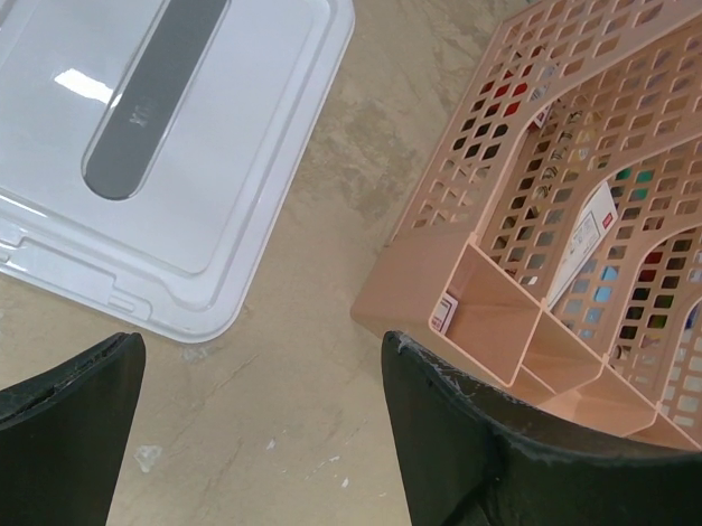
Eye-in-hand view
Operator: Which way, left or right, should the peach divided organizer at (606,103) be pushed, as seen from the camera, to bring it to the middle of the picture?
Robot: left
Operator: Is the white lid most distant from the left or right edge of the photo?
Robot: right
Operator: Would a person facing the camera need to reach to their left to get the peach divided organizer at (606,103)?
Robot: yes
Operator: Would the white lid get closer to the centre if the camera's view shifted left?
Robot: yes
